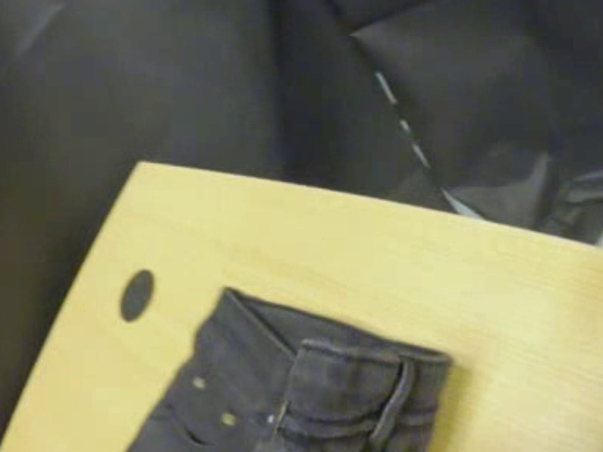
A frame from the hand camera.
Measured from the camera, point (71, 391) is 428 millimeters away.
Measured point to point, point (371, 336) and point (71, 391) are 330 millimeters apart.
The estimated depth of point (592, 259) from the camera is 210 millimeters.
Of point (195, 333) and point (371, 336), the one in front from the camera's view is point (371, 336).
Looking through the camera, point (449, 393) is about 222 millimeters away.
